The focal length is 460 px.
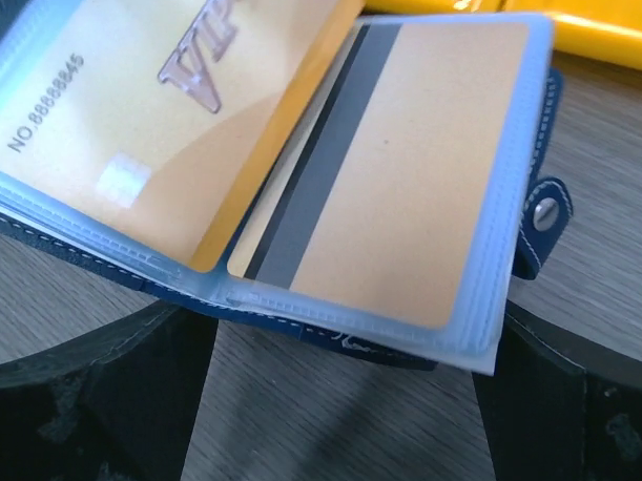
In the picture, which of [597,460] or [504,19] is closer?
[597,460]

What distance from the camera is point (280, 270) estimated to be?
9.8 centimetres

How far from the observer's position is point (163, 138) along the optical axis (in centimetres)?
10.3

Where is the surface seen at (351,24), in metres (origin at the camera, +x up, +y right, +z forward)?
(0.055, 0.008, 0.115)

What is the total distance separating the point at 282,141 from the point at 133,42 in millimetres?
39

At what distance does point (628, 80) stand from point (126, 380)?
242 millimetres

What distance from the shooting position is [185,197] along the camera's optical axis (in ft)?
0.333

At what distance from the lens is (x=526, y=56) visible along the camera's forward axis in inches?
4.26

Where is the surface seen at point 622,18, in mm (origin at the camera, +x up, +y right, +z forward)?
(88, 119, 171)

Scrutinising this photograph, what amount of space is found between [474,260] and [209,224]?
0.057 m

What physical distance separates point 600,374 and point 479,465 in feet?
0.285

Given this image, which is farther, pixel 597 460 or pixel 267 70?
pixel 267 70

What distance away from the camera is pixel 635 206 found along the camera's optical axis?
0.583 ft

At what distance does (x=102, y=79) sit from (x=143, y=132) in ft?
0.047

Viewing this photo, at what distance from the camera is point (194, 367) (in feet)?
0.431

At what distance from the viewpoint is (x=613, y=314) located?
0.522 feet

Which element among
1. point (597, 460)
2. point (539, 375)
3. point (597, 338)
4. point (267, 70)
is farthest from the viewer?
point (597, 338)

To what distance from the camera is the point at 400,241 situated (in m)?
0.095

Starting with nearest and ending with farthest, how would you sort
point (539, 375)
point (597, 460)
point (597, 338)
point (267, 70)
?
point (597, 460) < point (539, 375) < point (267, 70) < point (597, 338)

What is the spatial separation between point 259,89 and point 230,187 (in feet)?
0.079

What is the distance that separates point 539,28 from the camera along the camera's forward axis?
11.1 centimetres

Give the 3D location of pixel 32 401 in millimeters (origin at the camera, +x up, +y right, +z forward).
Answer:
(-22, -40, 65)
